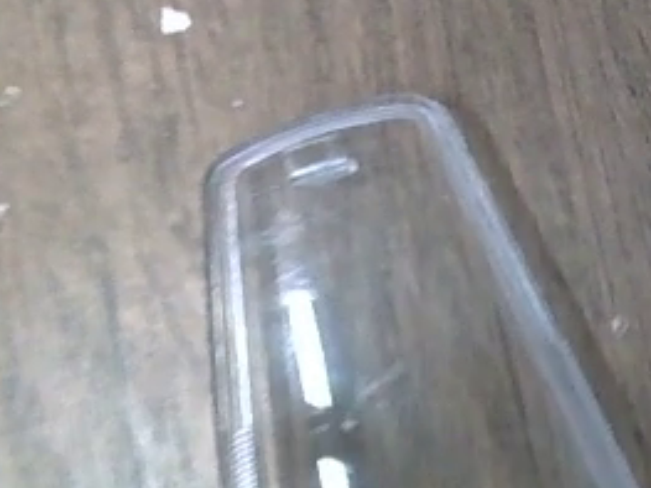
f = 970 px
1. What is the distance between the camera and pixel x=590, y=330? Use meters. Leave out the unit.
0.137
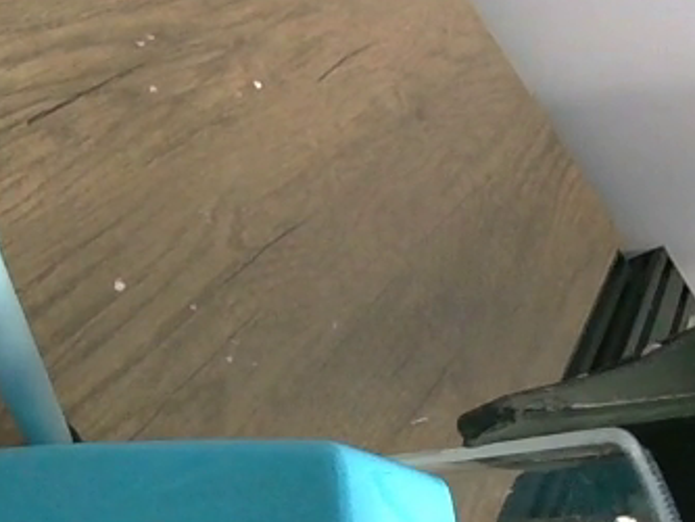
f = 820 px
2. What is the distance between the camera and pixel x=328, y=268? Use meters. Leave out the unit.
0.427
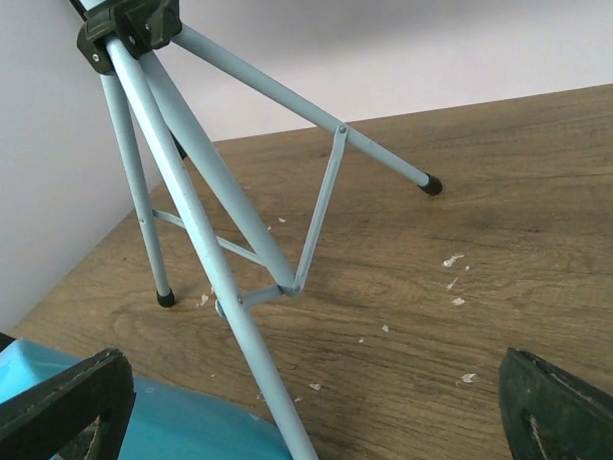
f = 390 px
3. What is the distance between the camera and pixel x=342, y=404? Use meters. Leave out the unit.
0.295
